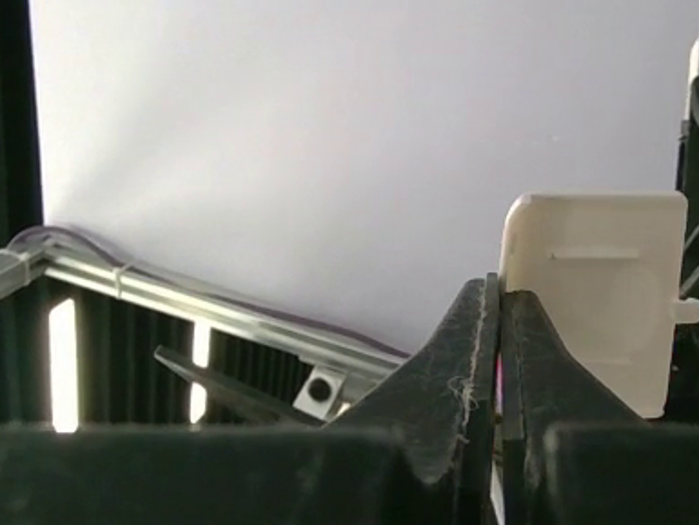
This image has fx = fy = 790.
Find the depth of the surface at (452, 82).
~67.1 centimetres
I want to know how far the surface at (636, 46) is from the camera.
~59.6 centimetres
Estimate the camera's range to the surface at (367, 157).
~73.6 centimetres
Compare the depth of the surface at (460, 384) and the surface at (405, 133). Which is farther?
the surface at (405, 133)
